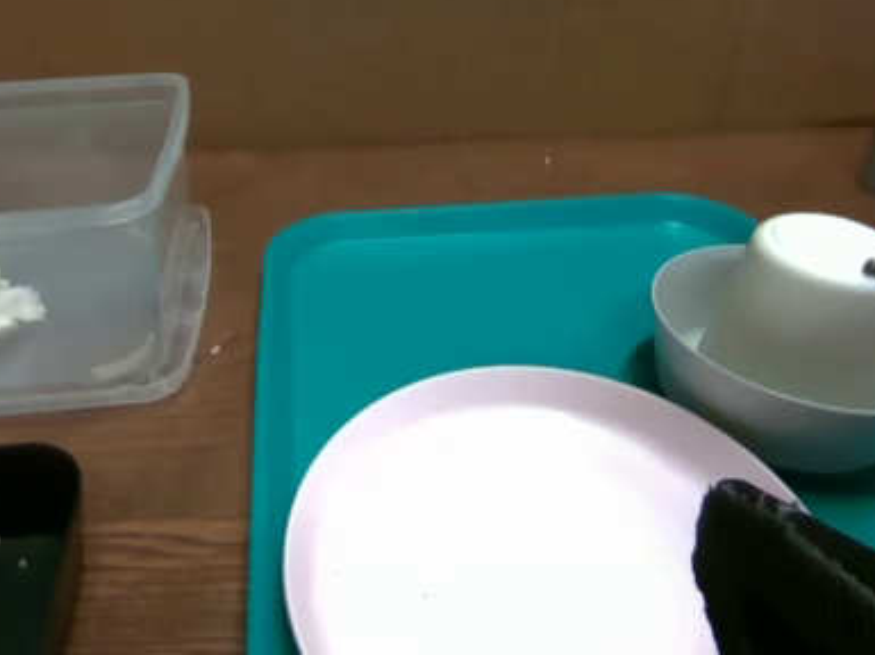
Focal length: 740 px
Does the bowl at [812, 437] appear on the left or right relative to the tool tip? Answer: right
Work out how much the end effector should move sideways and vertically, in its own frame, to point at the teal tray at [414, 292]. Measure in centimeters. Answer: right by 3.8 cm, down by 13.7 cm
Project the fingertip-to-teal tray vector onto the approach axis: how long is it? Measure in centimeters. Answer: around 29.8 cm
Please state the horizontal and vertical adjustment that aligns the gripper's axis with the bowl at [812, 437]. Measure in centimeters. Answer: right by 17.7 cm, down by 11.5 cm
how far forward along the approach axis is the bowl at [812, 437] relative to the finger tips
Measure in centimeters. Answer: around 14.8 cm
